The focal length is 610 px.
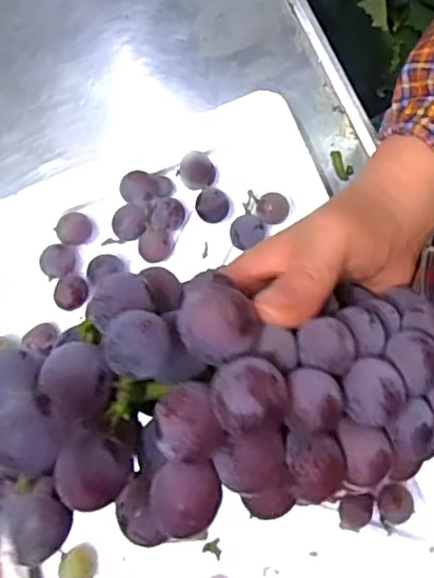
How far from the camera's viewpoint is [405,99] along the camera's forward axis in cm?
31.9

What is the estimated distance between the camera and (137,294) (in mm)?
251

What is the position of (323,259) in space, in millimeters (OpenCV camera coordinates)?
(45, -14, 256)

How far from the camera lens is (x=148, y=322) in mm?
231

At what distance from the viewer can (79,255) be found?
467 mm

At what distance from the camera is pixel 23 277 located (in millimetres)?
484

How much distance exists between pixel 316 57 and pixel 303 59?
0.01 meters

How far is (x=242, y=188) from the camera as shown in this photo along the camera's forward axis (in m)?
0.45

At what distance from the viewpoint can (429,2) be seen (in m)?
0.81

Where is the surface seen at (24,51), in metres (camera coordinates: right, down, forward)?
(-0.157, -0.198, 0.494)

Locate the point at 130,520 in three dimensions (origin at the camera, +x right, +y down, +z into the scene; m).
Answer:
(-0.031, 0.084, 0.269)

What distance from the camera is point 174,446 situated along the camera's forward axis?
9.05 inches

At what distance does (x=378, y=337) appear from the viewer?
0.26 m
